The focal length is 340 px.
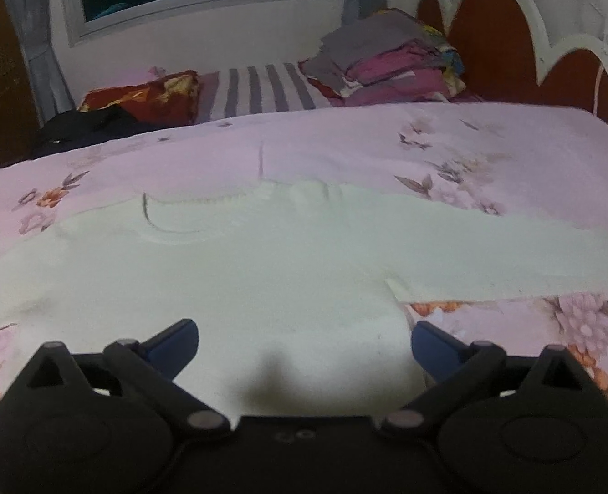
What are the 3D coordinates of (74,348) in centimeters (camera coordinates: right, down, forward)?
(-20.9, 9.3, 24.5)

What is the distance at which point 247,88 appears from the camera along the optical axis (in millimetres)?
1414

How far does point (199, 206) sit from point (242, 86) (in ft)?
4.224

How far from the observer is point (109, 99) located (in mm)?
1215

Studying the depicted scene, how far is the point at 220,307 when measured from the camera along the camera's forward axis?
0.278 m

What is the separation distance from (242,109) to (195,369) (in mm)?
1201

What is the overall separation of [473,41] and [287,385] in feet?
5.058

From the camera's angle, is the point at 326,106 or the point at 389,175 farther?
the point at 326,106

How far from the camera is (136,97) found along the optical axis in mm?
1189

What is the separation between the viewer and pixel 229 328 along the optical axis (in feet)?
0.867

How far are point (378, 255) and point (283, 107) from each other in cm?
107.4

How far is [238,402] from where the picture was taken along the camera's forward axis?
22.0 centimetres

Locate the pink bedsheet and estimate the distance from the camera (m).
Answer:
(497, 147), 0.465 m

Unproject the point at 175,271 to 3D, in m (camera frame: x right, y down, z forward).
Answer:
(-0.124, 0.024, 0.308)

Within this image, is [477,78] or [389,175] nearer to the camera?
[389,175]

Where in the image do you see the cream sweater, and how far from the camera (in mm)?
[247,270], 306 mm

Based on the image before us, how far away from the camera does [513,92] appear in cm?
100.3

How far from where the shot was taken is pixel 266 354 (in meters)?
0.247

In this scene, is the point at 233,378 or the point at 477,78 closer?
the point at 233,378
